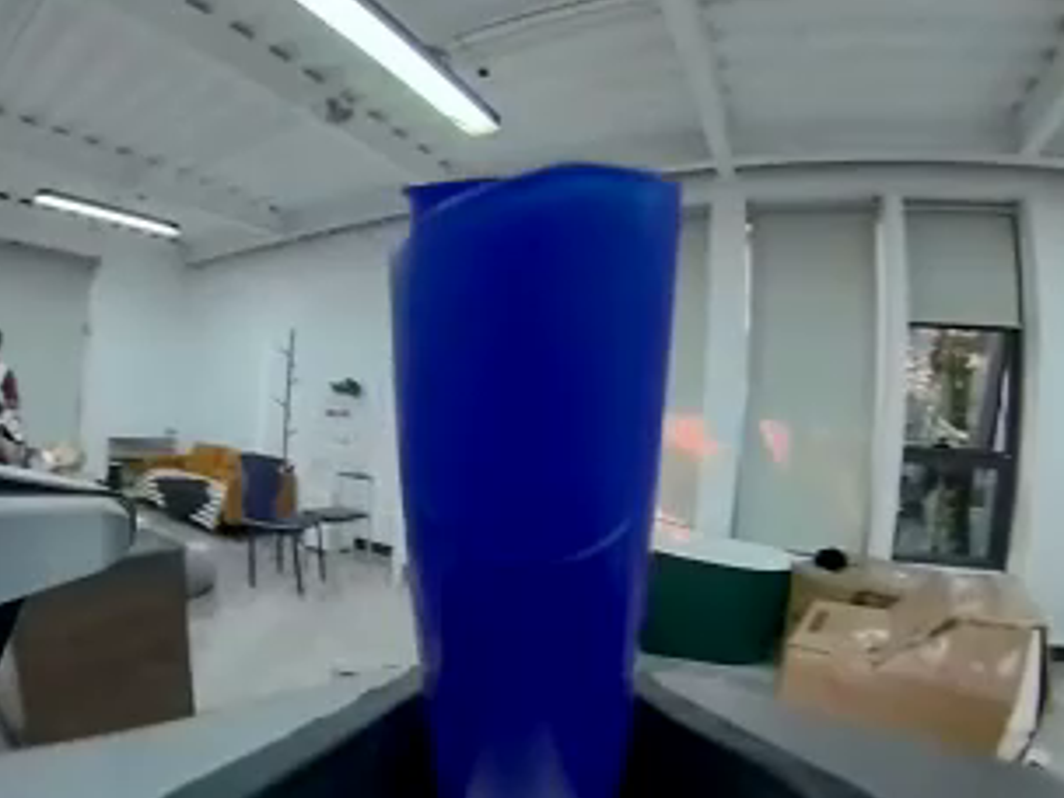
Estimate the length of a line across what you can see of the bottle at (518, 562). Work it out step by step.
Real size ~ 3.0 cm
Opposite edges: (407, 555), (641, 570)
Size in the image = sqrt((641 - 407)**2 + (570 - 555)**2) = 234 px
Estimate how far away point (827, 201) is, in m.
2.802
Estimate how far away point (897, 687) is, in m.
1.320
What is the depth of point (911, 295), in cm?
266.7
